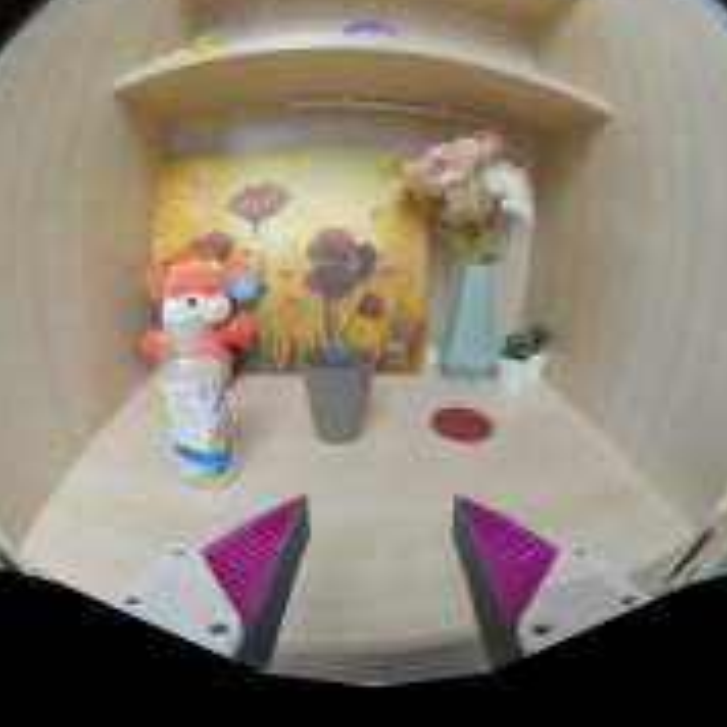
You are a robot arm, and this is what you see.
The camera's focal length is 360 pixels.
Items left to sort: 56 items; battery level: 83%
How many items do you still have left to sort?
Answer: I have 56 items left to sort.
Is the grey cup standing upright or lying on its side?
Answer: Standing upright
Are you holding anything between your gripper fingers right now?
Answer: No, nothing
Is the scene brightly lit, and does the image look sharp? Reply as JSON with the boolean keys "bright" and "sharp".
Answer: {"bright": true, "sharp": false}
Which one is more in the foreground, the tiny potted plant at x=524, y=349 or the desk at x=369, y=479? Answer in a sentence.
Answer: It's the desk.
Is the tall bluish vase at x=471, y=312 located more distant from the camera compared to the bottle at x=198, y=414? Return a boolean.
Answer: True
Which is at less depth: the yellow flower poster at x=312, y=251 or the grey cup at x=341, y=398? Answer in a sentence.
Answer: The nearer one is the grey cup.
